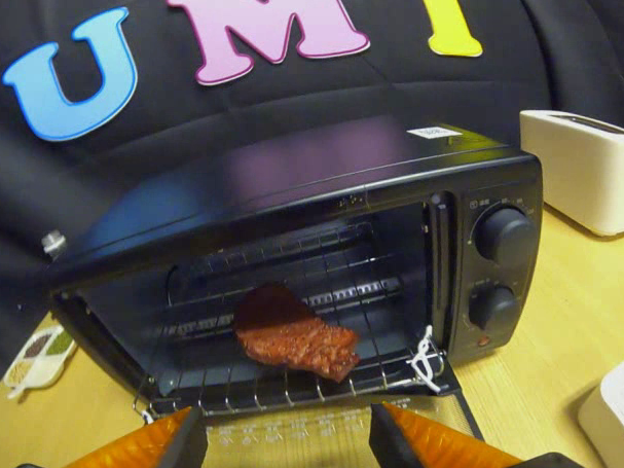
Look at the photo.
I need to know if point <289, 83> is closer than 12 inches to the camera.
Nope
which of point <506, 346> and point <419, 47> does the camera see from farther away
Point <419, 47>
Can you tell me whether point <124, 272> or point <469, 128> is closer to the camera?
Point <124, 272>
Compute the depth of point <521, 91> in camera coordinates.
26.3 inches
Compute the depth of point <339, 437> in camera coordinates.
8.2 inches
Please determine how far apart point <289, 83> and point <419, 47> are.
12.1 inches
